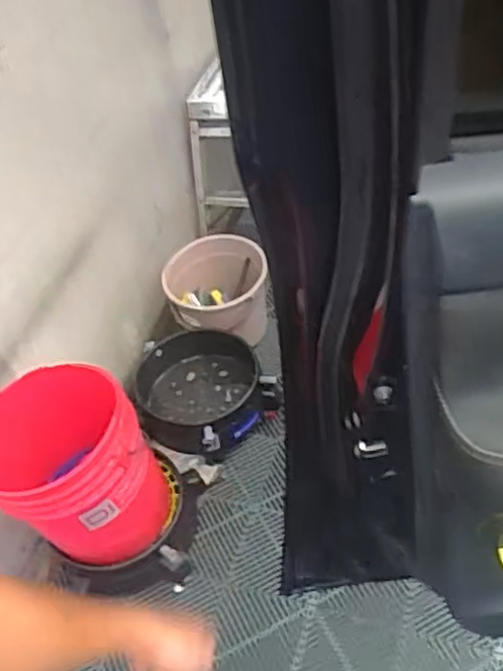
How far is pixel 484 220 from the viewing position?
474 mm

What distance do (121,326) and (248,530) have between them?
0.583 metres

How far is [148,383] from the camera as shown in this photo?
6.141ft

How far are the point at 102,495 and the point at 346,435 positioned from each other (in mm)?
678

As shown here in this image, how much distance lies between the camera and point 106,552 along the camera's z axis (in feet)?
4.654

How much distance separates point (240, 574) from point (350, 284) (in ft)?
3.740

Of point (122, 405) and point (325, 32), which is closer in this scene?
point (325, 32)

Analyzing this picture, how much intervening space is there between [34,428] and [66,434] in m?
0.058

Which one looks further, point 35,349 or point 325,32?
point 35,349

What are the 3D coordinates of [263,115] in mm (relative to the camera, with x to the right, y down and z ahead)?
(8, -137, 467)

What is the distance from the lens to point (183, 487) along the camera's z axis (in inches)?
61.64

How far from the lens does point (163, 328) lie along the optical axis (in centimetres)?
195.3

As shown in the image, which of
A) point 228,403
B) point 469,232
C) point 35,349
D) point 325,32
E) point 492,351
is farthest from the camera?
point 228,403

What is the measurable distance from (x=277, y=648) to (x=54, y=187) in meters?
1.058

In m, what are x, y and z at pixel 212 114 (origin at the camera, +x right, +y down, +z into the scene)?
(-0.100, -0.577, 1.960)

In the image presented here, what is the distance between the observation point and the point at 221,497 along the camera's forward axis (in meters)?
1.689

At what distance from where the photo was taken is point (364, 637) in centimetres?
145.1

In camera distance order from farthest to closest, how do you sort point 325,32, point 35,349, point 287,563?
point 35,349
point 287,563
point 325,32

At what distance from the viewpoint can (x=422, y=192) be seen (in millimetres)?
448

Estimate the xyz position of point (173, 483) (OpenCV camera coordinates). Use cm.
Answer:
(-17.0, 32.2, 155.7)

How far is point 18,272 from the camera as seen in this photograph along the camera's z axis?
1415 mm

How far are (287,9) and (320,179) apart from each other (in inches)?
6.77

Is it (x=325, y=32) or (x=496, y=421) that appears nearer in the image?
(x=325, y=32)
